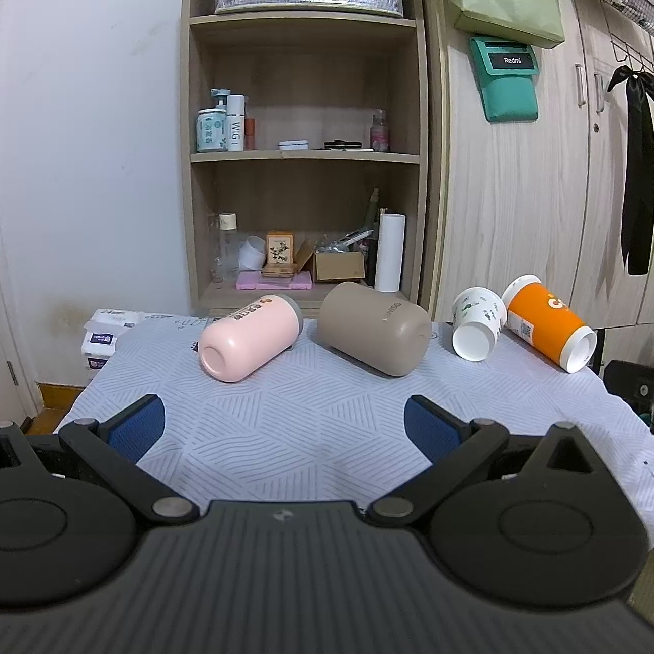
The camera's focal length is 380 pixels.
For a 3 cm opening, is the pink cup at [235, 346] narrow enough? Answer yes or no.
no
how far the pink cup at [235, 346] from the orange paper cup at [540, 319]
Use a full sentence.
Taking depth into account, the pink cup at [235, 346] and the orange paper cup at [540, 319] are 36.4 cm apart.
Longest side of the pink cup at [235, 346] — how long? Use a full sentence.
The overall length of the pink cup at [235, 346] works out to 11.9 cm.
Tell me the distance between the camera and the pink cup at [235, 346]. Use a full sentence.
The distance from the camera to the pink cup at [235, 346] is 33.8 cm.
